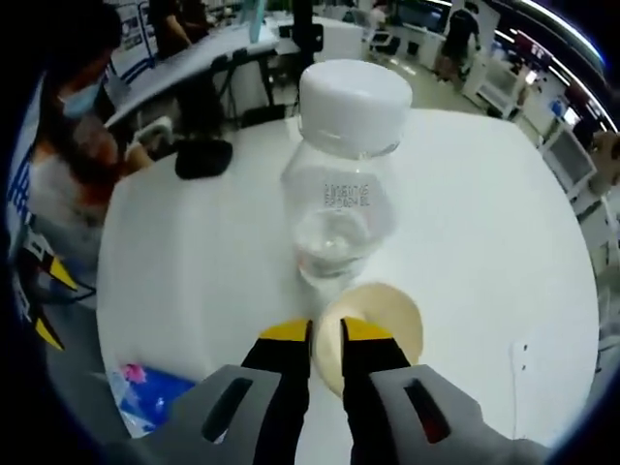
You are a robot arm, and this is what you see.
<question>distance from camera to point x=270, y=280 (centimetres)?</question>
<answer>19.2</answer>
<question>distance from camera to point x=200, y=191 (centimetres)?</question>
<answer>24.0</answer>
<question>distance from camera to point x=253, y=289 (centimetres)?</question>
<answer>18.7</answer>
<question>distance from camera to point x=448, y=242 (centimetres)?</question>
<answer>20.9</answer>
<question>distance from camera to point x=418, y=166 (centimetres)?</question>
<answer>26.2</answer>
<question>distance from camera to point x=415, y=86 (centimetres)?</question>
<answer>191.5</answer>
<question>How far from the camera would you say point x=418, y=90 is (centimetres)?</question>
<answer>186.6</answer>
